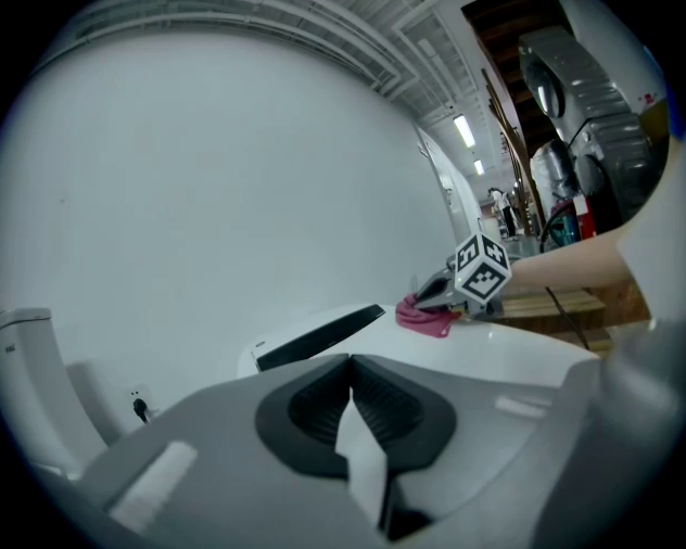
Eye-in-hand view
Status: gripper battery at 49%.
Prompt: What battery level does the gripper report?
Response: The gripper reports a battery level of 49%.

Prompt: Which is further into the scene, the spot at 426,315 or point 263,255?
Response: Point 263,255.

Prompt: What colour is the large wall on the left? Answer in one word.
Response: White

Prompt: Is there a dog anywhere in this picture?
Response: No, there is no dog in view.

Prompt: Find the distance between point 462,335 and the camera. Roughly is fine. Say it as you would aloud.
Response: Two hundred thirty-five millimetres.

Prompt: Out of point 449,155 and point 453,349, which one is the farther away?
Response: Point 449,155.

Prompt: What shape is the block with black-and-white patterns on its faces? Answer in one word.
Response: Cube

